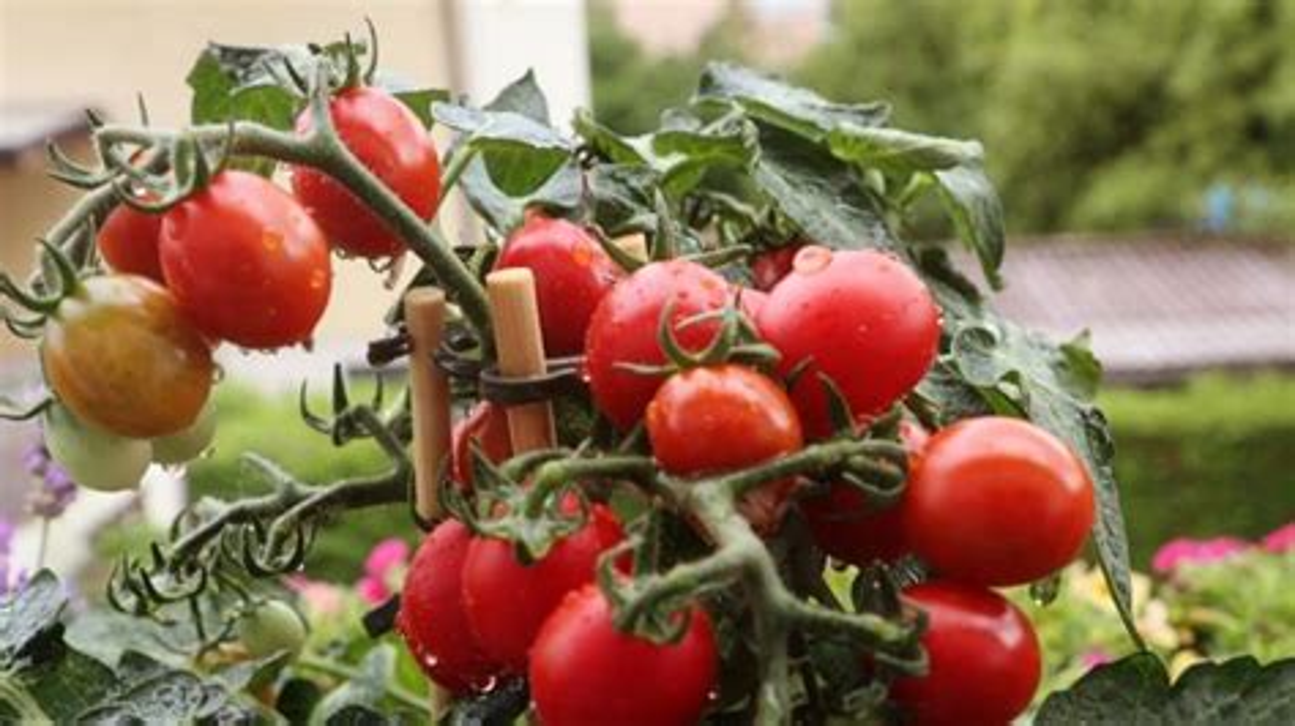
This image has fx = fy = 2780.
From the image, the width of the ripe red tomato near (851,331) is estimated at 32 millimetres.
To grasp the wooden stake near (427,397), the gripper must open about 7 millimetres.
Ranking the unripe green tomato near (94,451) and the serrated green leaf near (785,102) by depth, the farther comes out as the serrated green leaf.
